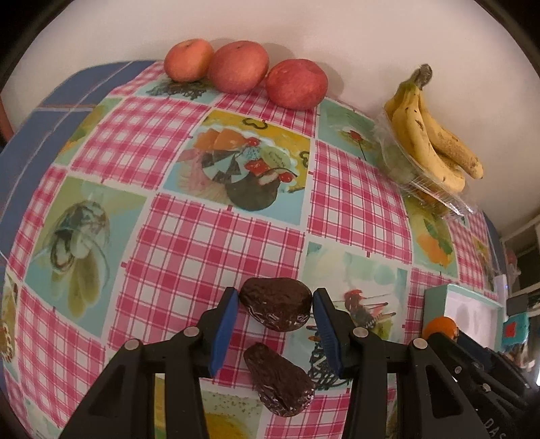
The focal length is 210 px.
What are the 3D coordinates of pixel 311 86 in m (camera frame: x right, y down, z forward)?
(0.043, -0.172, 0.188)

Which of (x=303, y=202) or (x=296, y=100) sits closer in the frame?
(x=303, y=202)

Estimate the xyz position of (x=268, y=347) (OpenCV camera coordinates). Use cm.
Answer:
(-0.3, 6.9, 11.7)

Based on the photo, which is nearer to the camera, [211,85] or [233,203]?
[233,203]

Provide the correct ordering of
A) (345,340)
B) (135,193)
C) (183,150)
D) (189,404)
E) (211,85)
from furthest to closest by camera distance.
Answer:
(211,85) > (183,150) > (135,193) > (345,340) > (189,404)

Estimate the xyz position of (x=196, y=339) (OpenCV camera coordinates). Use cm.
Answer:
(-3.0, 4.0, 7.1)

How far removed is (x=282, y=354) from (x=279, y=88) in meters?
0.262

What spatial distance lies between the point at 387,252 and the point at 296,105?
7.66 inches

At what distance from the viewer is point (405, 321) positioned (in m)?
0.161

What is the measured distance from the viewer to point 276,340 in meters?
0.131

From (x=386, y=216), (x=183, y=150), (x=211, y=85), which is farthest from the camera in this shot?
(x=211, y=85)

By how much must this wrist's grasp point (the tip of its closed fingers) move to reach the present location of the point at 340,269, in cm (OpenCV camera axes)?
(5.4, -0.9, 2.9)

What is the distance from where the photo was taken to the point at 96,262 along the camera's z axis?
4.42 inches

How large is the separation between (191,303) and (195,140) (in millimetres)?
140

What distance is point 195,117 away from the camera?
0.584 ft

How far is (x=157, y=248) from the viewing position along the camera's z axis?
13.0 cm

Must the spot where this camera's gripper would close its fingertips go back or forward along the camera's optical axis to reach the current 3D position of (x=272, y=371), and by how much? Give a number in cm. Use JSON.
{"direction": "back", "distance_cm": 2.9}

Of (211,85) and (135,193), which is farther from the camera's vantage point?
(211,85)

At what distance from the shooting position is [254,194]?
0.162 meters

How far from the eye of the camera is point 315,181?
7.24 inches

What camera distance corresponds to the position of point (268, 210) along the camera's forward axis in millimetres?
160

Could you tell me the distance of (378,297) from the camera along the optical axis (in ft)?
0.528

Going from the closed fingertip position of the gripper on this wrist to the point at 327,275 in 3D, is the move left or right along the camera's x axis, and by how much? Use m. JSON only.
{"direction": "right", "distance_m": 0.042}

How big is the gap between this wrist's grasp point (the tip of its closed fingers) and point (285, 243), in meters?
0.040

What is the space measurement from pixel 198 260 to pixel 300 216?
0.085 meters

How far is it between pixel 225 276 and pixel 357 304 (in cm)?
10.8

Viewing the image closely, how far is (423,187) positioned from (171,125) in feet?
0.920
